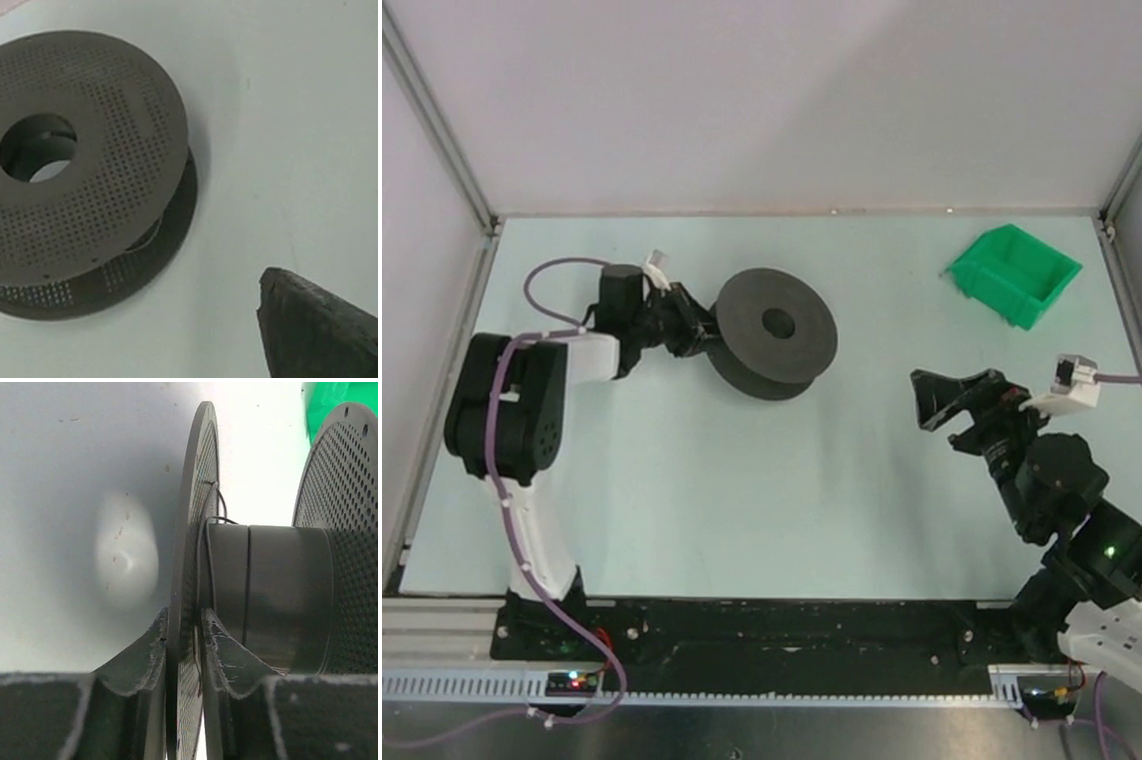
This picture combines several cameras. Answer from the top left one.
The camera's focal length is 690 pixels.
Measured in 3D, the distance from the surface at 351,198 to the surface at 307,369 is 31 cm.
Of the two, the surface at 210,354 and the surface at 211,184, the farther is the surface at 211,184.
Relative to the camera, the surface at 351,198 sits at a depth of 43 cm.
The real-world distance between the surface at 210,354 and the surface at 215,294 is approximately 4 cm.
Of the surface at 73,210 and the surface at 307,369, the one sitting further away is the surface at 73,210.
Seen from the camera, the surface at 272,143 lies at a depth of 48 cm.
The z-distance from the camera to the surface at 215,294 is 44 cm.
